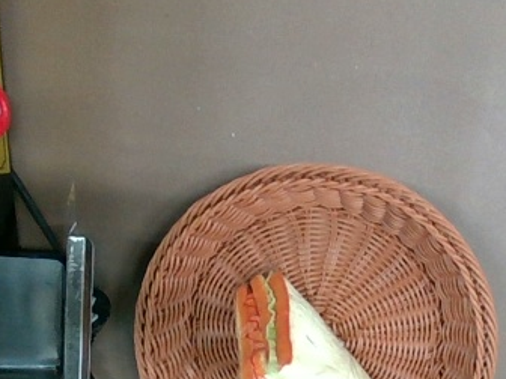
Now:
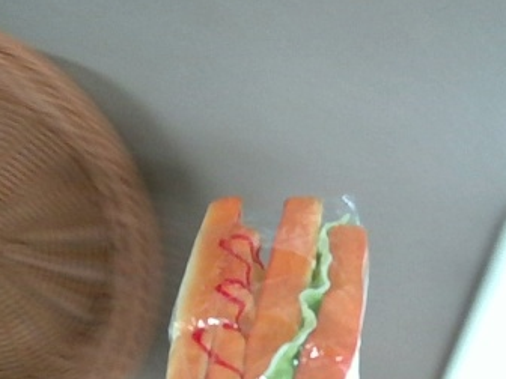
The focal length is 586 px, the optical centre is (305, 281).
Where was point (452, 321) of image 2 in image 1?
out of view
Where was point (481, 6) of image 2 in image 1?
out of view
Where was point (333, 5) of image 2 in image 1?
out of view
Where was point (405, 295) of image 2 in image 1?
out of view
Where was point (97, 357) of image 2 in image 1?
out of view
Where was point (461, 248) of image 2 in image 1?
out of view
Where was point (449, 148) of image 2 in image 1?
out of view
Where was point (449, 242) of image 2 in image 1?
out of view
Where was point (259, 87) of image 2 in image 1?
out of view
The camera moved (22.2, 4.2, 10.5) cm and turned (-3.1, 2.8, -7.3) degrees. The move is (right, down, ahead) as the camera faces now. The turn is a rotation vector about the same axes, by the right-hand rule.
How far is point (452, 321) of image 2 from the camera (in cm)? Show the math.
In image 1: out of view, so can't triangulate
Estimated depth ≈ 42.4 cm
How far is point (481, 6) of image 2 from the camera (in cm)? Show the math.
In image 1: out of view, so can't triangulate
Estimated depth ≈ 36.8 cm
